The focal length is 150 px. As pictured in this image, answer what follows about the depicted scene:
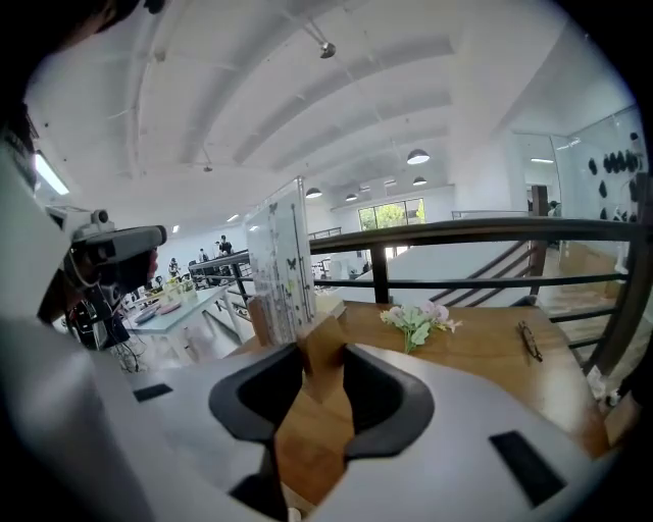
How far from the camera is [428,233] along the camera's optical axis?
0.468 metres

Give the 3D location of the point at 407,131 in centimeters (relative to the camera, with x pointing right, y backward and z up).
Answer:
(228.3, -323.4, 378.7)

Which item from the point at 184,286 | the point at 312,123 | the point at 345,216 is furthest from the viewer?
the point at 345,216

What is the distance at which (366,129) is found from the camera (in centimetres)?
325.5

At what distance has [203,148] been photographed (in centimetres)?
234.7

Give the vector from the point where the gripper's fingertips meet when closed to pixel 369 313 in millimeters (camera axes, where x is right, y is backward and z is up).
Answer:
(169, -444, -128)

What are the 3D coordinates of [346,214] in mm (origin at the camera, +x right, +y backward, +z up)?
(812, -6105, 2070)

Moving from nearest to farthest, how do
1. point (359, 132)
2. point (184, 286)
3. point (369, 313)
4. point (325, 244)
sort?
1. point (369, 313)
2. point (325, 244)
3. point (184, 286)
4. point (359, 132)

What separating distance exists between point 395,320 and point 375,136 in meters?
5.104

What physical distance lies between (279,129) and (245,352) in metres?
4.174

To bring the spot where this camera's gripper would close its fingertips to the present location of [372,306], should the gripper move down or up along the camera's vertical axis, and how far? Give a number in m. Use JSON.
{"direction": "down", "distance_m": 0.113}

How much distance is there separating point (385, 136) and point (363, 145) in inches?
28.21

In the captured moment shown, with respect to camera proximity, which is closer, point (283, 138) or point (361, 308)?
point (361, 308)

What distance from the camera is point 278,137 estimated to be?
3.159m

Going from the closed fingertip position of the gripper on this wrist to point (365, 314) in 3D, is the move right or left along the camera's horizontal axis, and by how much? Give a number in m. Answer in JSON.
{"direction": "right", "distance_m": 0.153}

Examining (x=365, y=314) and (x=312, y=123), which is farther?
(x=312, y=123)

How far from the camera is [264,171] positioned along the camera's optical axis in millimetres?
4235

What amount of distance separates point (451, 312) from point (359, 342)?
0.319m

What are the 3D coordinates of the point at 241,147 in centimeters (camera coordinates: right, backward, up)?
(-221.1, -313.1, 306.5)

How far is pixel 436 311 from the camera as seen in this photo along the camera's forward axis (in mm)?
374

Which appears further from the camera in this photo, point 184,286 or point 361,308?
point 184,286

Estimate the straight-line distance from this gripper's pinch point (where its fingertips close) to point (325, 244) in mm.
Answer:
620

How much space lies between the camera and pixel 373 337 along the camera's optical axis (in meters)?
0.421

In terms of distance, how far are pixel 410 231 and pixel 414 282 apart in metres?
0.206

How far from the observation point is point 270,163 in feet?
14.126

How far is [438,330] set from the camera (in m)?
0.363

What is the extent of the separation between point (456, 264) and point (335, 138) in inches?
162.46
